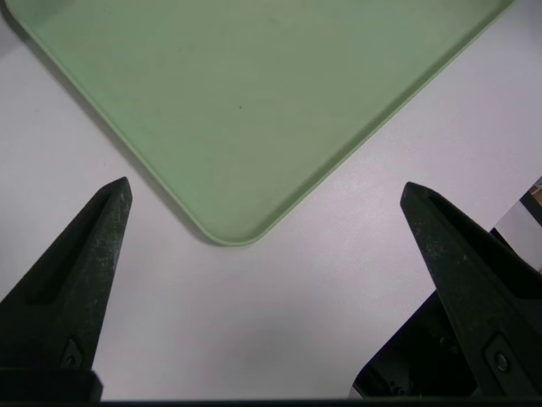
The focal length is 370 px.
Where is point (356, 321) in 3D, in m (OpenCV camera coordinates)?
(0.070, 0.098, 0.307)

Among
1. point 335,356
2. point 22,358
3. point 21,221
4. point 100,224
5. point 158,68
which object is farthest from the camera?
point 335,356

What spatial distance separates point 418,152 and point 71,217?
0.954 feet

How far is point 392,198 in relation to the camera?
1.057ft

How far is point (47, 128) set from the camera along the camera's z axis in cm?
25.4

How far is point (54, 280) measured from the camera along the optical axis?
0.08 m

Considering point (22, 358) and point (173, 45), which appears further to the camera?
point (173, 45)

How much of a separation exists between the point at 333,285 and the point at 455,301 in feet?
0.69

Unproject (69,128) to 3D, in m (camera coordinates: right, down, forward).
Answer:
(-0.150, -0.056, 0.258)

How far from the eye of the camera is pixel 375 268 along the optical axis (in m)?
0.31

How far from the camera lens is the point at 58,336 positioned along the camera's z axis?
0.221 feet

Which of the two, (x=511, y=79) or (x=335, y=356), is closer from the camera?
(x=335, y=356)

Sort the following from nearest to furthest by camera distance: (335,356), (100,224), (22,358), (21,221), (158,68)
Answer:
(22,358), (100,224), (21,221), (158,68), (335,356)

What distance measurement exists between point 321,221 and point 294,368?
11.9 centimetres

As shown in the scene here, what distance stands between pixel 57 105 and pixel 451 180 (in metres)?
0.33

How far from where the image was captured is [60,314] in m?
0.07

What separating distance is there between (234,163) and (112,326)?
15.3 centimetres

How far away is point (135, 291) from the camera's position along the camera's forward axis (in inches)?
10.35

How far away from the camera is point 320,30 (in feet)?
1.03

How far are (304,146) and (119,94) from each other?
0.15 meters

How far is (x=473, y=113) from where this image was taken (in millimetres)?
349

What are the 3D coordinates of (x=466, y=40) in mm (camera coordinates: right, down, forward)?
(179, -150, 351)

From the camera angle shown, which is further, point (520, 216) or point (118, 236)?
point (520, 216)
